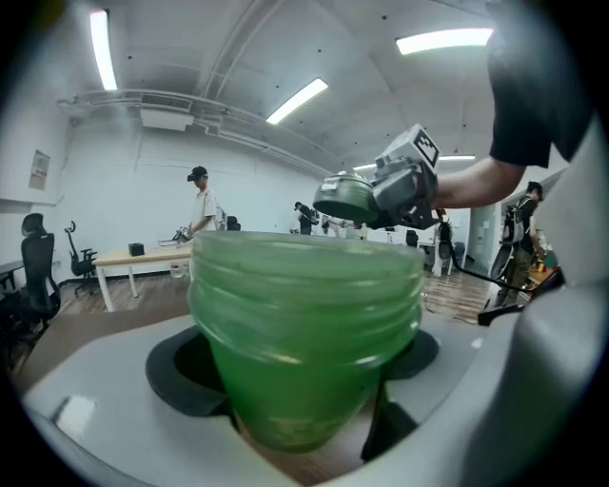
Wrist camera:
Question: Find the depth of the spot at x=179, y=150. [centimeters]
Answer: Seen from the camera, the spot at x=179, y=150 lies at a depth of 208.7cm.

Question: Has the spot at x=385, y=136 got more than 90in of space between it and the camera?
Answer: Yep

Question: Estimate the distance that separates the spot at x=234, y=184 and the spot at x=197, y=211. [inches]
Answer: The actual distance between the spot at x=234, y=184 and the spot at x=197, y=211 is close to 76.4in.

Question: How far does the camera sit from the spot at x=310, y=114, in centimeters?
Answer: The range from the camera to the spot at x=310, y=114 is 278.7cm.

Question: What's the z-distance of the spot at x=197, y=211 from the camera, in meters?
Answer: The spot at x=197, y=211 is at a depth of 1.407m.

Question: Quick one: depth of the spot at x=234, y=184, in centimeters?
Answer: The spot at x=234, y=184 sits 303.4cm from the camera.

